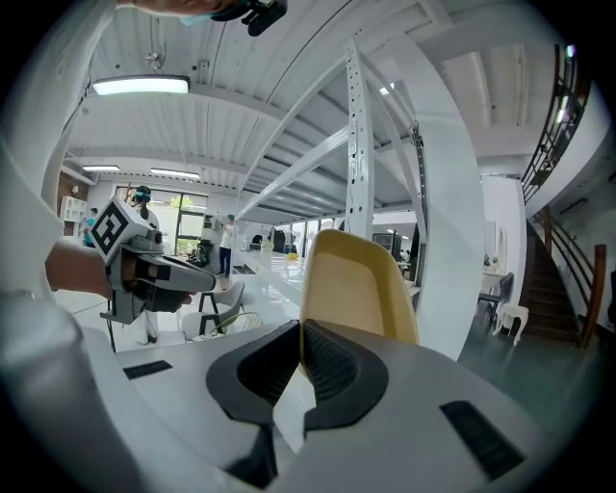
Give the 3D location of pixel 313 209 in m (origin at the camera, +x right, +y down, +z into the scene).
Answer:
(0.048, -0.276, 1.078)

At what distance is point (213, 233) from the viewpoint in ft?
12.85

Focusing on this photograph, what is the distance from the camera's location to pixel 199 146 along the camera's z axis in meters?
2.10

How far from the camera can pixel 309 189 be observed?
2.244 ft

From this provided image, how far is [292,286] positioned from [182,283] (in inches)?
12.41

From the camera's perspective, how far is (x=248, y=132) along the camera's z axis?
1889 millimetres

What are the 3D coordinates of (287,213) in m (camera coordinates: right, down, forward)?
(-0.172, -0.287, 1.255)

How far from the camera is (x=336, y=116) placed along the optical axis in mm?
627

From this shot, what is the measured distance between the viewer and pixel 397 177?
455 millimetres

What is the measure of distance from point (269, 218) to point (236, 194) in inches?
137.69

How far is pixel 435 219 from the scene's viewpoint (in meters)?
0.47

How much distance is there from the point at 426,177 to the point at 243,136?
2.63 m

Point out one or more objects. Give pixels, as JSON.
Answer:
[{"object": "container", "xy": [356, 284]}]

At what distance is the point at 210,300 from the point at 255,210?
1.03 metres

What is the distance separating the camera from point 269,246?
1.98 m

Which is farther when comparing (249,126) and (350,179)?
(249,126)

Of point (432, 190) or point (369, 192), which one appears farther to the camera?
point (432, 190)

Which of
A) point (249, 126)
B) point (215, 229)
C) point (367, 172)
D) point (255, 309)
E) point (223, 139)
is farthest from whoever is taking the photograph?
point (215, 229)
